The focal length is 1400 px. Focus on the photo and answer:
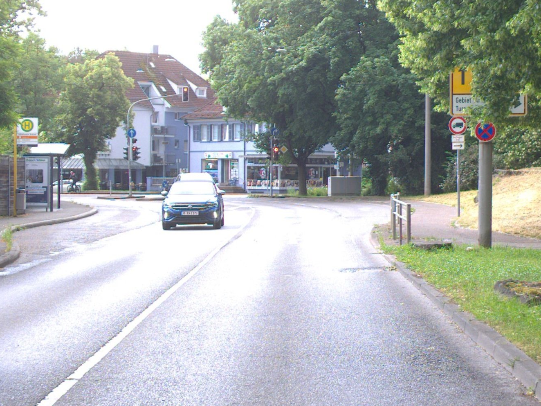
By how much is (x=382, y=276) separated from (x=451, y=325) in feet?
24.2

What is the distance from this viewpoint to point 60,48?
67.6 metres

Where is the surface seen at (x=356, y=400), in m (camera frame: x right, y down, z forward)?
(0.59, 1.35, 9.63)

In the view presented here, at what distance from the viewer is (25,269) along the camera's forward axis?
2470cm

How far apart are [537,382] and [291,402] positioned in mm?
1813

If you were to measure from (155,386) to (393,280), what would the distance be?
10740mm

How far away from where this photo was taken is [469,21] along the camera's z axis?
1870cm

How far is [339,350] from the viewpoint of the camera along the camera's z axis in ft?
40.8

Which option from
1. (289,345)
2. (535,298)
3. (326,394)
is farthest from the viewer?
(535,298)

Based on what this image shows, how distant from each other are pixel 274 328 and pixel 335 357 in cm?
237

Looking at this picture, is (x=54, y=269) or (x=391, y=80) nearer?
(x=54, y=269)

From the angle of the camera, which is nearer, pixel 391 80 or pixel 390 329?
pixel 390 329

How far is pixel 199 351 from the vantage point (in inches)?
488

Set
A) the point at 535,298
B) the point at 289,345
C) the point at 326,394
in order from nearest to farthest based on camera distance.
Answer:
1. the point at 326,394
2. the point at 289,345
3. the point at 535,298

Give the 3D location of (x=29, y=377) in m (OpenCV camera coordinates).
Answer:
(-1.86, 1.34, 10.90)

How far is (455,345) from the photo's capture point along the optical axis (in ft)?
41.9

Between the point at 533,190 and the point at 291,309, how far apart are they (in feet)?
109

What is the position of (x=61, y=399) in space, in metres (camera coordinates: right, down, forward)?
(-1.44, 1.34, 9.70)

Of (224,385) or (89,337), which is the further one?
(89,337)

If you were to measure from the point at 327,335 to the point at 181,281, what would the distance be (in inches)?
303

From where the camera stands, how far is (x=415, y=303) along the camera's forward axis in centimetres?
1702

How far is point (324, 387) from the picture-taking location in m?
10.3

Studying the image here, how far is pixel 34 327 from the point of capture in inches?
581
